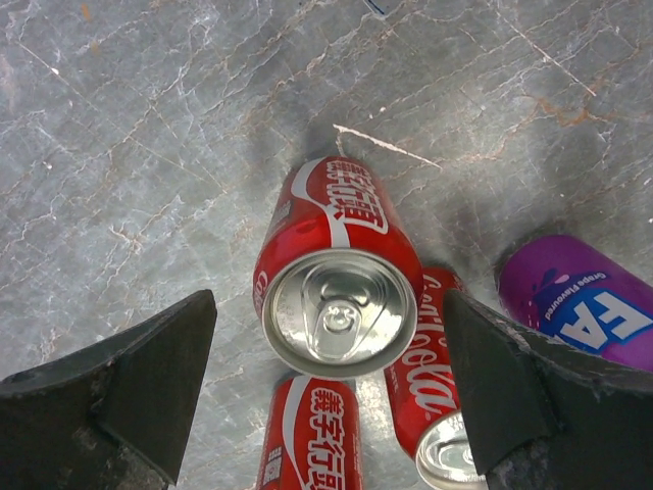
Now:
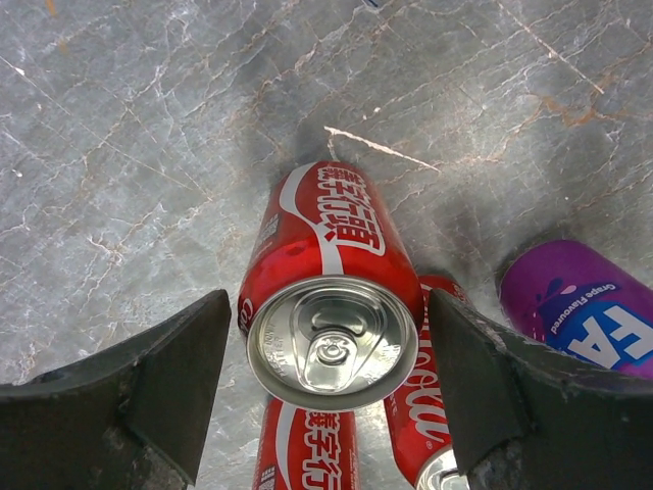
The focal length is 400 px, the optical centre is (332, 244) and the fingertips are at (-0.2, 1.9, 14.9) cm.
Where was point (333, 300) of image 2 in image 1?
[340, 272]
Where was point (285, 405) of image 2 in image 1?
[292, 387]
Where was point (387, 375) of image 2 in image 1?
[389, 345]
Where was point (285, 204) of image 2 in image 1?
[296, 192]
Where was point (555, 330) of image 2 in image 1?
[549, 316]
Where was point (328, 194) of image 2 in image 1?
[336, 182]
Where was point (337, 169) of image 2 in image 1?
[344, 163]
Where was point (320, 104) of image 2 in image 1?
[330, 104]
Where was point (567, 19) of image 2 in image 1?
[560, 27]
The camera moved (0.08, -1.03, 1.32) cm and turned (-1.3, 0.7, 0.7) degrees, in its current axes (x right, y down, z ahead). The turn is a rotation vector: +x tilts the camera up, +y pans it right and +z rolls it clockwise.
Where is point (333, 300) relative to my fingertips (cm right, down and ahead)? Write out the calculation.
Match in image 1: (340, 272)
Lens distortion: small
With the camera's turn undone = (340, 272) rotated by (1.3, -0.7, -0.7) degrees = (335, 263)
Disparity in y = 263 - 300 = -37 px
Pixels from centre = 263 - 244 = 19 px
Depth = (focal length · move down - pixels from centre · move ahead) / disparity = (400 · (-1.03) - 19 · 1.32) / (-37) = (-412 - 25.08) / (-37) = -437.08 / (-37) = 11.8 cm
Right of the camera = (x - centre x) · depth / focal length = (333 - 332) · 11.8 / 400 = 0.0 cm
Down from the camera = (y - centre y) · depth / focal length = (300 - 244) · 11.8 / 400 = 1.7 cm
From the fingertips = (right, down, depth) - fingertips = (0.0, 1.7, 11.8) - (-0.2, 1.9, 14.9) = (0.2, -0.2, -3.1) cm
Between the fingers? no
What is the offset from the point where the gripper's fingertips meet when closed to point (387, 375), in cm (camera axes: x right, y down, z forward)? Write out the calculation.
Match in image 1: (389, 345)
Lens distortion: small
With the camera's turn undone = (389, 345) rotated by (1.3, -0.7, -0.7) degrees = (385, 335)
Disparity in y = 335 - 375 = -40 px
Pixels from centre = 335 - 244 = 91 px
Depth = (focal length · move down - pixels from centre · move ahead) / disparity = (400 · (-1.03) - 91 · 1.32) / (-40) = (-412 - 120.12) / (-40) = -532.12 / (-40) = 13.3 cm
Right of the camera = (x - centre x) · depth / focal length = (387 - 332) · 13.3 / 400 = 1.8 cm
Down from the camera = (y - centre y) · depth / focal length = (375 - 244) · 13.3 / 400 = 4.4 cm
From the fingertips = (right, down, depth) - fingertips = (1.8, 4.4, 13.3) - (-0.2, 1.9, 14.9) = (2.0, 2.5, -1.6) cm
Between the fingers? maybe
